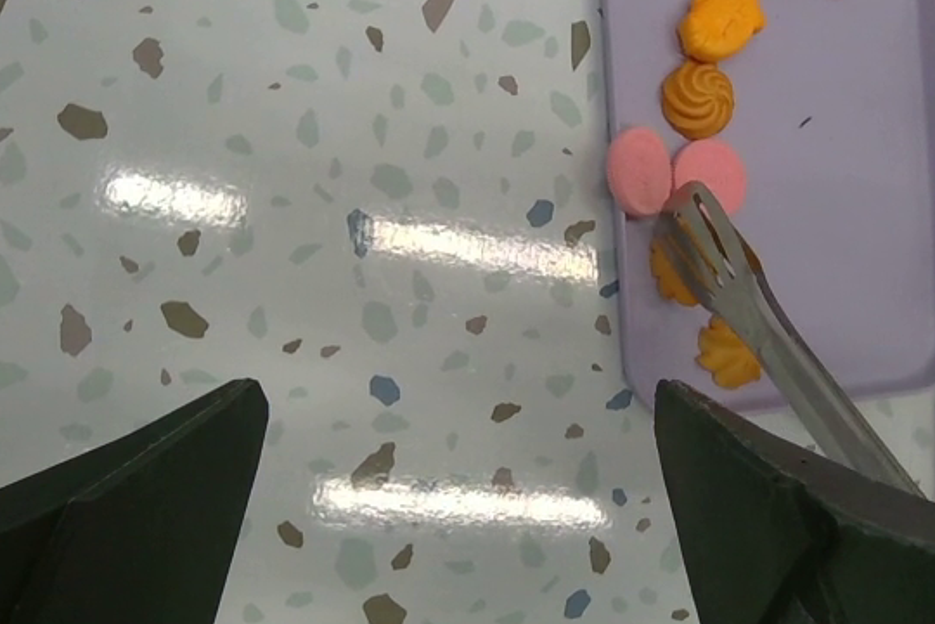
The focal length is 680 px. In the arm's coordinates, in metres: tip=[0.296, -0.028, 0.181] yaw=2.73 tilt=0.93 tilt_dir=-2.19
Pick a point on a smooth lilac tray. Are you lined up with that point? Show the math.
Smooth lilac tray: pixel (847, 215)
Where the gripper would land if lowered straight down: (373, 354)
Gap right in the picture ≈ 0.271 m
Gap up in the picture ≈ 0.077 m
Picture right, in the arm's axes = (cos(yaw), sin(yaw)) = (cos(2.73), sin(2.73)) = (-0.916, 0.400)
Picture up, in the arm's axes = (-sin(yaw), cos(yaw)) = (-0.400, -0.916)
Move = gap right * picture right + gap up * picture up = 0.271 * (-0.916, 0.400) + 0.077 * (-0.400, -0.916) = (-0.279, 0.038) m
Goal = tip + move = (0.296, -0.028) + (-0.279, 0.038) = (0.017, 0.010) m
Length of the move = sqrt((-0.279)^2 + 0.038^2) = 0.282 m
Lined up (within 0.02 m)? 0.282 >= 0.02, so no
